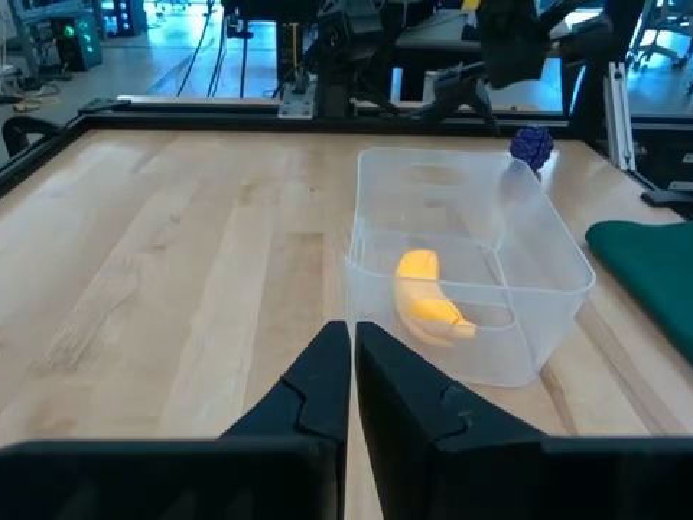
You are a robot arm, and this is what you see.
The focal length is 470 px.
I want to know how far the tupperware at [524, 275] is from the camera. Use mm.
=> Roughly 357 millimetres.
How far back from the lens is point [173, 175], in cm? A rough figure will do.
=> Roughly 53 centimetres from the viewpoint.
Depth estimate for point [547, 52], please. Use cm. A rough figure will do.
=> Depth: 50 centimetres.
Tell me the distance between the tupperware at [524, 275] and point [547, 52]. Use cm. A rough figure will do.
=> It's about 28 centimetres.
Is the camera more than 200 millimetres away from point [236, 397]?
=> yes
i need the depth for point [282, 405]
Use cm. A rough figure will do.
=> Maybe 7 centimetres.
